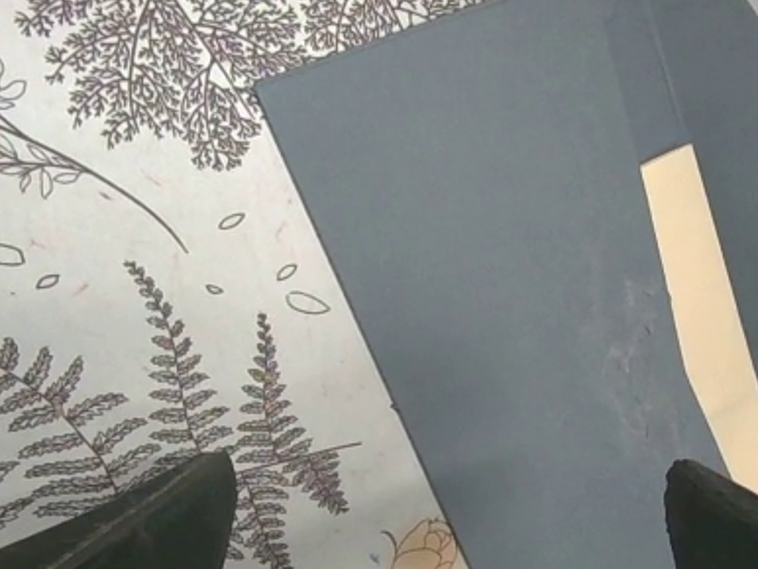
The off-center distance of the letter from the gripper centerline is 7.7 centimeters to the right.
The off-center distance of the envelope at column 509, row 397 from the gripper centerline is 1.5 centimeters to the right.
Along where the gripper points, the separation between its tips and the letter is 7.2 centimeters.
